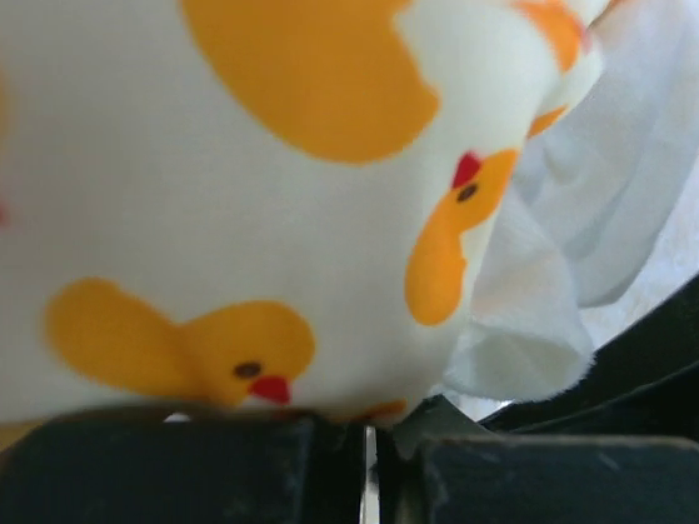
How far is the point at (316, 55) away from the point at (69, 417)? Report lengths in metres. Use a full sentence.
distance from the point at (316, 55) to the point at (69, 417) is roughly 0.052 m

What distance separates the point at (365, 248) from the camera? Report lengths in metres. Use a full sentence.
Looking through the camera, the point at (365, 248) is about 0.062 m away.

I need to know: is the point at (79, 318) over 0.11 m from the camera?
no

